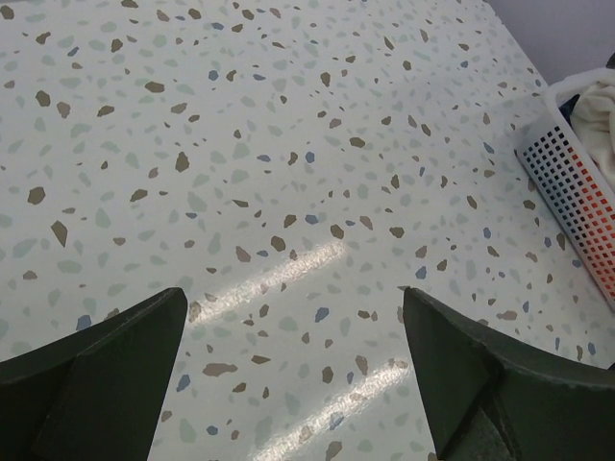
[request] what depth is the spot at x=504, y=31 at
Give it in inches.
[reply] 25.8 in
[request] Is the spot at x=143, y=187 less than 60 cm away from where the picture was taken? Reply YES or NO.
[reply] YES
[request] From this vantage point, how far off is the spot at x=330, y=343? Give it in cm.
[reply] 38.7 cm
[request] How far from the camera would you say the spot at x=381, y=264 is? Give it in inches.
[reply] 17.1 in
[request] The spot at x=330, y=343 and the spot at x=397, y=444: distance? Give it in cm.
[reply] 11.9 cm
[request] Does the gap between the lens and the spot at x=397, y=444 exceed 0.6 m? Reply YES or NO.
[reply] NO
